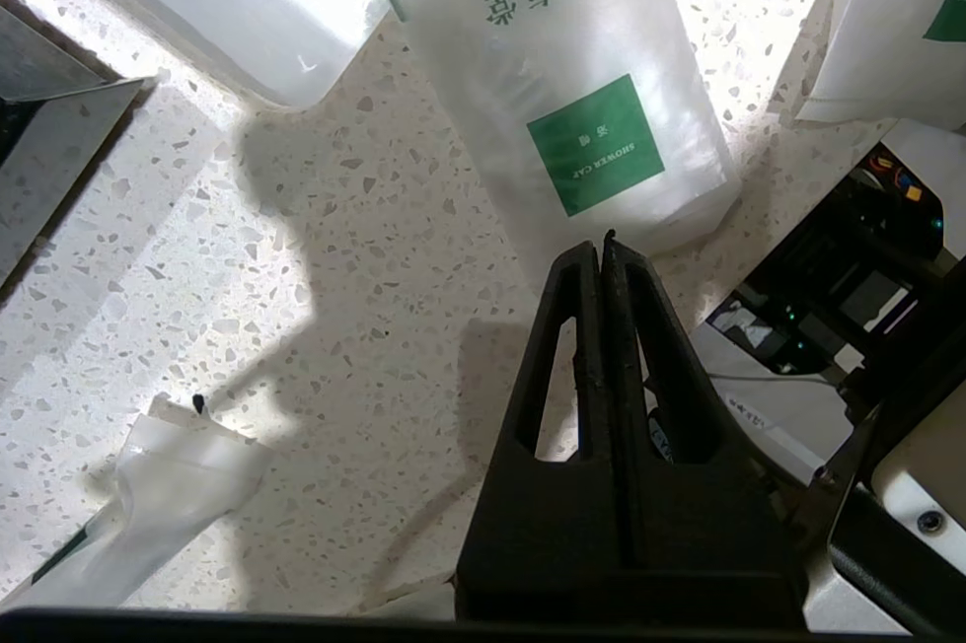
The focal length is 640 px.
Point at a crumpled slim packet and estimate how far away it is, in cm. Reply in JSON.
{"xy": [152, 484], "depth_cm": 18.7}
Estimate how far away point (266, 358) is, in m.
0.196
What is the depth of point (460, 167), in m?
0.181
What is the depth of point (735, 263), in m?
0.201
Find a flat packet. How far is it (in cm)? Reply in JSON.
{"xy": [565, 102], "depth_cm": 16.2}
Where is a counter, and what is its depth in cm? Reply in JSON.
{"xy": [338, 328], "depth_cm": 19.5}
